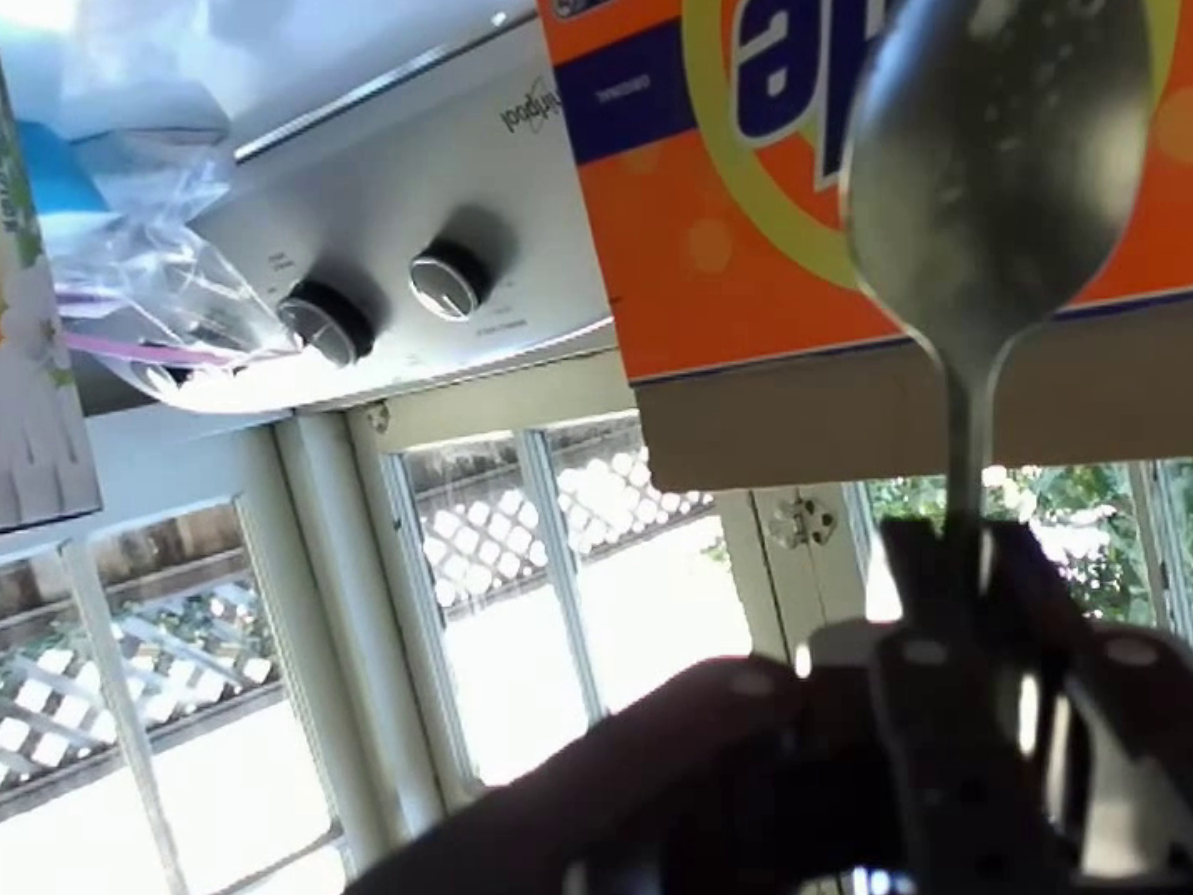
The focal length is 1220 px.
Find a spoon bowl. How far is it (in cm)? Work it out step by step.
Pixel: (1003, 120)
Endpoints: (851, 108), (1122, 234)
Size in pixels = sqrt((1122 - 851)**2 + (234 - 108)**2) = 299 px
True size ~ 3.6 cm
Depth = focal length * true size / size in pixels = 1220 * 3.6 / 299 = 14.7 cm
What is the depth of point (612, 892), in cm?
9.8
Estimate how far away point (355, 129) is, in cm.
74.1
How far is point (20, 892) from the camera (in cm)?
198.6
